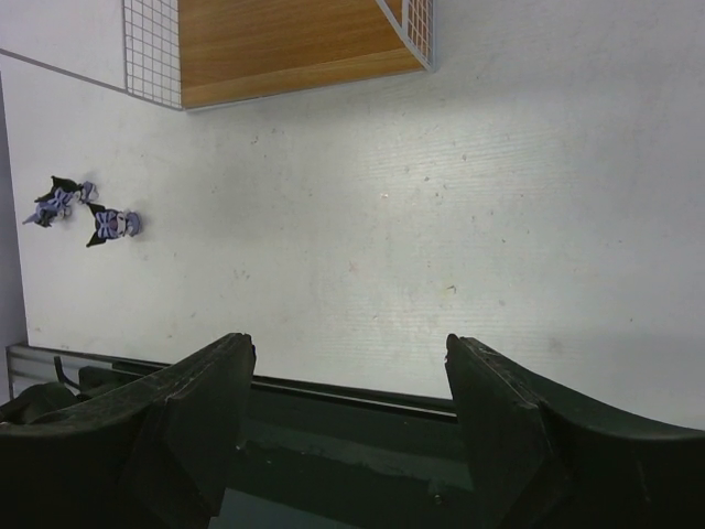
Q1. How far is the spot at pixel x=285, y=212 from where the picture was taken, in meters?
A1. approximately 0.464 meters

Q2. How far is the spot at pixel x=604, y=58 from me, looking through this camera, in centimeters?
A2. approximately 33.0 centimeters

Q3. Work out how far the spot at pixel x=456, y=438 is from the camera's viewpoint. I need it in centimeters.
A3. approximately 40.7 centimeters

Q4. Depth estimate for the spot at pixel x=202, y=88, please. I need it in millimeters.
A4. approximately 478 millimeters

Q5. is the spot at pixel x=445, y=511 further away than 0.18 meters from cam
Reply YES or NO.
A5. YES

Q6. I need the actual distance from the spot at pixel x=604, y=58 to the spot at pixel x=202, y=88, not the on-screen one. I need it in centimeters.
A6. approximately 39.1 centimeters

